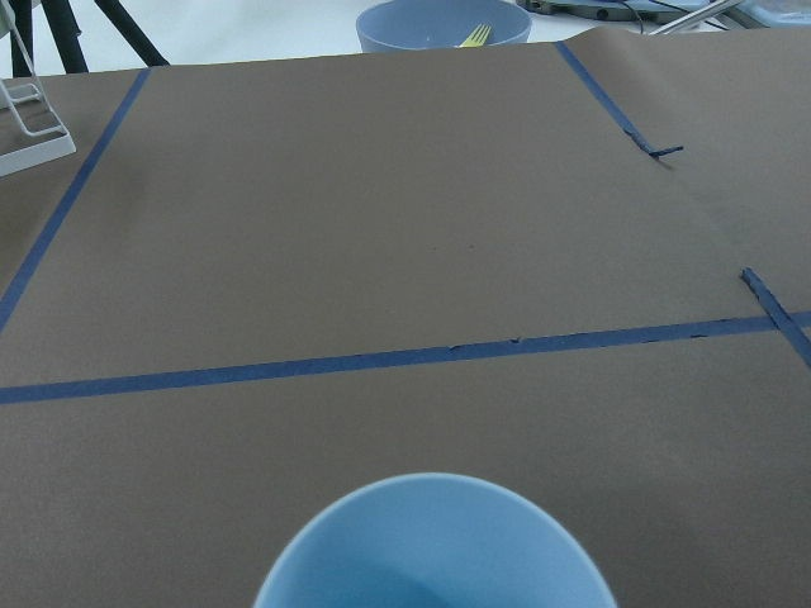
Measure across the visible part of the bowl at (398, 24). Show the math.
Physical size ≈ 19.6 cm
Edges: (356, 25), (530, 25)
Size in pixels = 530 − 356 = 174 px
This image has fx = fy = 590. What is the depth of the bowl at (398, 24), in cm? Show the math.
Distance = focal length × physical size / size in pixels = 590 × 19.6 / 174 = 66.5 cm
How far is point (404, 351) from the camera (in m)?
0.286
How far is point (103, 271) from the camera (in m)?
0.337
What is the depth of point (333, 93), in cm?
50.4
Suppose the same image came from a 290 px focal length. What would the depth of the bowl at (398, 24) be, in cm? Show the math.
Distance = focal length × physical size / size in pixels = 290 × 19.6 / 174 = 32.7 cm
